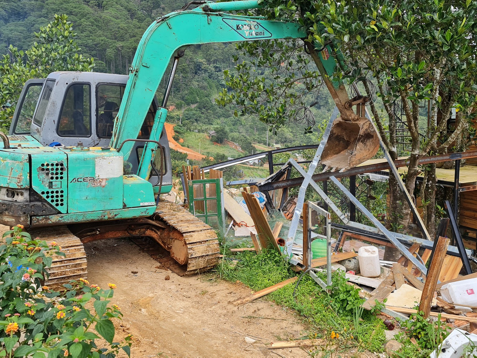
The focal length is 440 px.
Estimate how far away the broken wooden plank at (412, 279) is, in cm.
607.4
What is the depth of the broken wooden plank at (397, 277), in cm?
595.3
